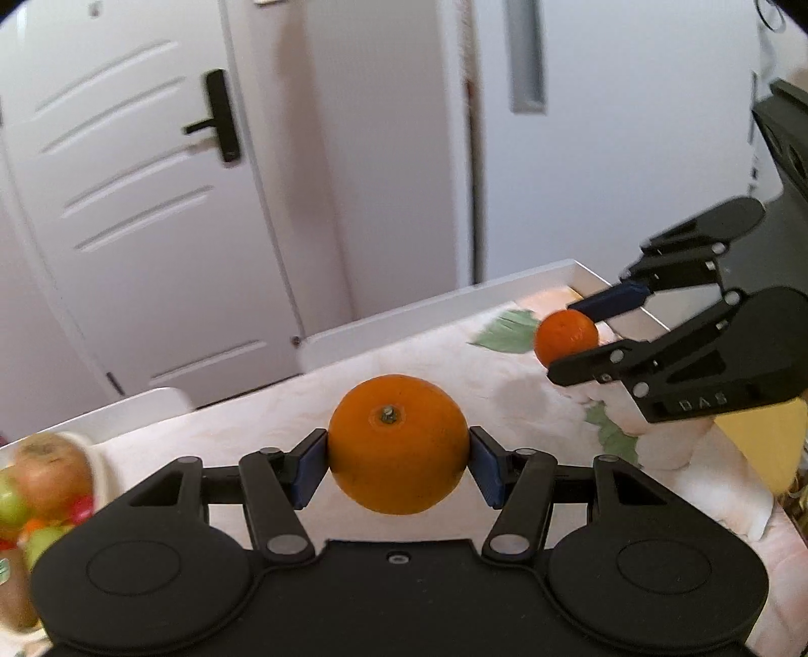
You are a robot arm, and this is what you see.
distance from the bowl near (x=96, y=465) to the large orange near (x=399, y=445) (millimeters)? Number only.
253
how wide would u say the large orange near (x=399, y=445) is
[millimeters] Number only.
51
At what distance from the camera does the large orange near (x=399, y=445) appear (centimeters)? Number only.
12
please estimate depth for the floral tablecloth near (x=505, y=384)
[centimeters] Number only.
28
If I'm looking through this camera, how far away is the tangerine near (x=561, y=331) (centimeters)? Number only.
19
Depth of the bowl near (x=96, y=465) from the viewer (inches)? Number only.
8
